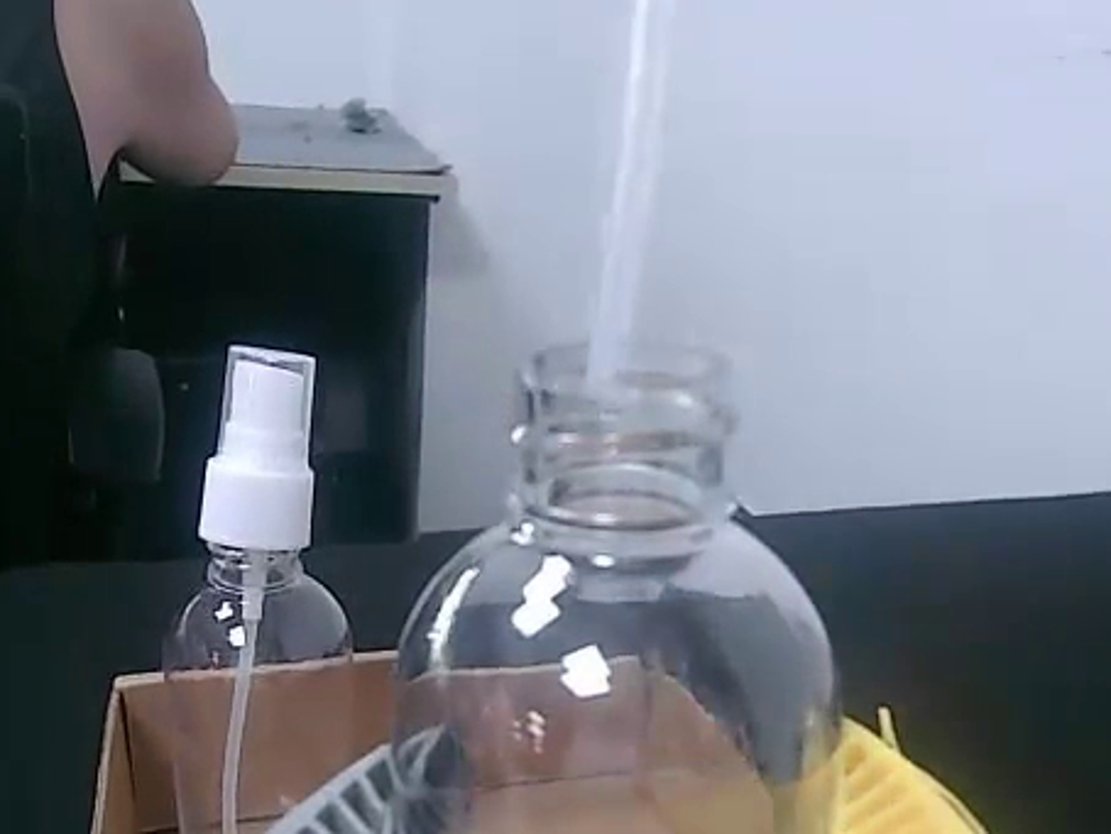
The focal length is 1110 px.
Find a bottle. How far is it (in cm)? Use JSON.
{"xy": [617, 734], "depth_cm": 9.7}
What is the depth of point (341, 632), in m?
0.27
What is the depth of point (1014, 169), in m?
0.91
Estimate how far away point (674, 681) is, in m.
0.10
